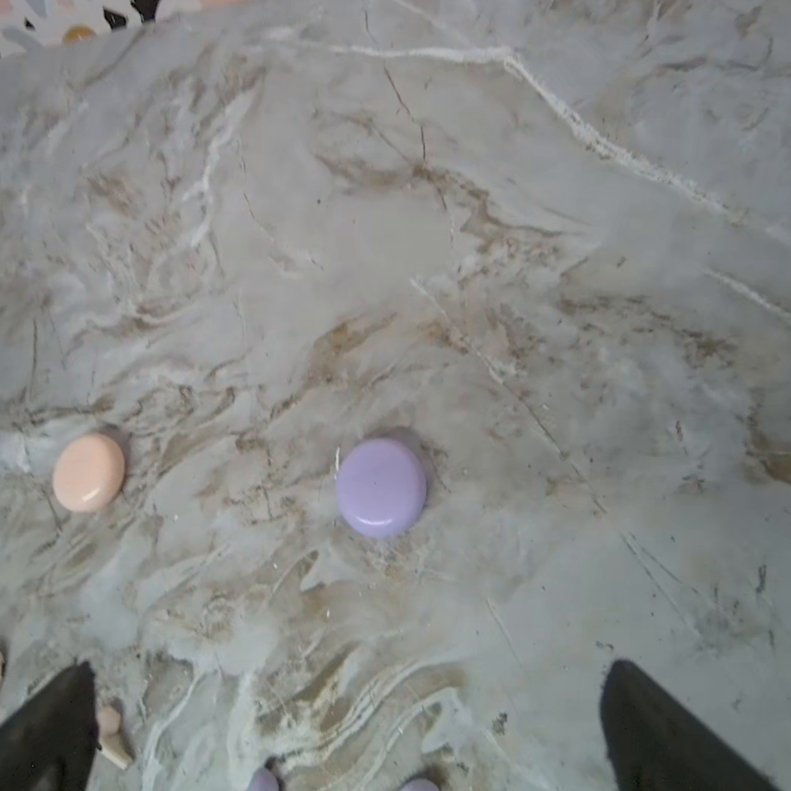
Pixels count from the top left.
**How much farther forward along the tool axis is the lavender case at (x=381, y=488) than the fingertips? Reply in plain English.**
Counting only the direction the gripper points, the lavender case at (x=381, y=488) is ahead of the jaw tips by 0.161 m.

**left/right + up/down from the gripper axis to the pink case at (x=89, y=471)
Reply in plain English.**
The alignment correction needed for the pink case at (x=89, y=471) in the gripper's own frame is 0.166 m left and 0.106 m down.

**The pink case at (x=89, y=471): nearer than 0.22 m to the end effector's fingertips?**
No.

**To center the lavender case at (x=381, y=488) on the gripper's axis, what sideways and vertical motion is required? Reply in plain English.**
The in-plane displacement from the gripper axis to the lavender case at (x=381, y=488) amounts to 0.020 m right and 0.076 m down.

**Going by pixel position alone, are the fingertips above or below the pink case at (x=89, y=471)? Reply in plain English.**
The fingertips appear below the pink case at (x=89, y=471) in the 2D image.

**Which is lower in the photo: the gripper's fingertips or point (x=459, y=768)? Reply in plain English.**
In the photo, point (x=459, y=768) appears lower than the gripper's fingertips.

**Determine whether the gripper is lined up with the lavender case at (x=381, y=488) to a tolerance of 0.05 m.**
No.

